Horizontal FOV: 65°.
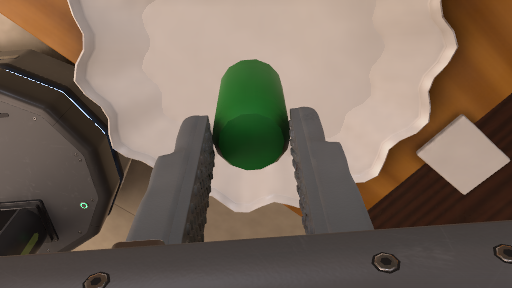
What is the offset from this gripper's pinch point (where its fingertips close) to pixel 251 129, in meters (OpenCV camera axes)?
(0.000, -0.001, -0.009)

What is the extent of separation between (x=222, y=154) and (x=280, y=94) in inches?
1.54

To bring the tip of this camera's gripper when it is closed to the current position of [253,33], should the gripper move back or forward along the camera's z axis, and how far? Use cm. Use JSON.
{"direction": "forward", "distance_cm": 13.9}

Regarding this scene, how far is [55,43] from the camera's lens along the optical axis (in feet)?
1.015

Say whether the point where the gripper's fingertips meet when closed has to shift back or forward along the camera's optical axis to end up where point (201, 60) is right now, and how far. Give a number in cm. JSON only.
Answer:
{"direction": "forward", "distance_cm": 14.8}

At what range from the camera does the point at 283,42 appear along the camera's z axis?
1.004 ft

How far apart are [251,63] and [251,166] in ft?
0.185

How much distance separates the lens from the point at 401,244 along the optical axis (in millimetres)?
73

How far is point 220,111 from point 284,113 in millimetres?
26

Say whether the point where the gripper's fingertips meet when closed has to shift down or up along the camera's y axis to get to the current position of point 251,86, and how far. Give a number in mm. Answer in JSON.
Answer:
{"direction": "up", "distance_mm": 20}

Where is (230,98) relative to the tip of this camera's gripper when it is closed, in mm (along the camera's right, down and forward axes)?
(-8, -14, 0)

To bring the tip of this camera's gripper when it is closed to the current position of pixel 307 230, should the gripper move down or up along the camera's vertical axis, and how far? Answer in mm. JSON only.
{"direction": "down", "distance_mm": 28}

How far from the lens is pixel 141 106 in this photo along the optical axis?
1.064 ft

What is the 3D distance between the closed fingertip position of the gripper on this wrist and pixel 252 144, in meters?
0.007

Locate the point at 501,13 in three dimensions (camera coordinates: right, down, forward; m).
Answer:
(0.183, -0.097, 0.302)

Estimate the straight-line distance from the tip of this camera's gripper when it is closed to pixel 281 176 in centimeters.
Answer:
19.9

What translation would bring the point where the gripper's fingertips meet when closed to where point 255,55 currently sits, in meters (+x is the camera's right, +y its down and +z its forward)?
(0.002, -0.064, 0.147)

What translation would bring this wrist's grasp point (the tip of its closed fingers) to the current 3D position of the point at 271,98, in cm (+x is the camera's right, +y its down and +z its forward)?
(0.8, -1.4, -0.1)

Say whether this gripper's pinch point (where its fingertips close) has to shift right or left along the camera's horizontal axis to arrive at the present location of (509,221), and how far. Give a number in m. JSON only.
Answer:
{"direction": "right", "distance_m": 0.049}

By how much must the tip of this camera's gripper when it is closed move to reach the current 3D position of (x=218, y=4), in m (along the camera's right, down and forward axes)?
(-0.025, -0.096, 0.128)
